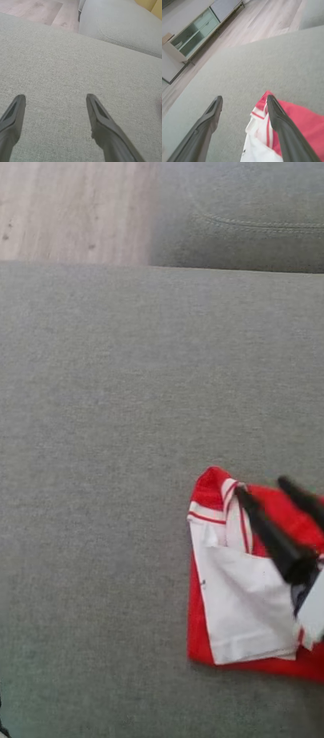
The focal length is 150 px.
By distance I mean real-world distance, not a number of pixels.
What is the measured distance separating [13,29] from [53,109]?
241mm

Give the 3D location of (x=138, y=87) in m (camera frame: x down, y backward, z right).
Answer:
(0.013, -0.296, 0.102)

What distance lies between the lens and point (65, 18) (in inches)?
68.05

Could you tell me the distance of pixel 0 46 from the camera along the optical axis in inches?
10.37

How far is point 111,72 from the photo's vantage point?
1.004 feet

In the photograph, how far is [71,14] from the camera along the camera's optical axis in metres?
1.90

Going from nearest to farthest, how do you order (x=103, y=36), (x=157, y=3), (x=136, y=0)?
(x=103, y=36) → (x=157, y=3) → (x=136, y=0)

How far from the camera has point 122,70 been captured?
32.6cm

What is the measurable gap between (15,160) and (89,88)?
15.0 cm

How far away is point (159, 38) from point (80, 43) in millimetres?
488

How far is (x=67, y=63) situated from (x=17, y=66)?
0.09 meters

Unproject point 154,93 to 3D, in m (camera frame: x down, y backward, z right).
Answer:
(0.023, -0.298, 0.131)

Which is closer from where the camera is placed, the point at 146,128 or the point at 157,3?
the point at 146,128

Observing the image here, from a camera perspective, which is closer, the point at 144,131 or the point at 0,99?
the point at 0,99

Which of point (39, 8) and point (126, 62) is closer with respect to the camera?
point (126, 62)

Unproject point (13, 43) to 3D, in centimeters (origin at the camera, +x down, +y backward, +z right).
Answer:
(-7.3, -28.3, -13.0)

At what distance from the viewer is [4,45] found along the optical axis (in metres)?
0.27

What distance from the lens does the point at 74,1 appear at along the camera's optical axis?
2508 millimetres

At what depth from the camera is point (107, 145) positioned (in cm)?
7.7

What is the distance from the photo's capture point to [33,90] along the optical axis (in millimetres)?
209

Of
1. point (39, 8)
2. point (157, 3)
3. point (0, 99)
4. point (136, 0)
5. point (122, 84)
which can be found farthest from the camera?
point (136, 0)
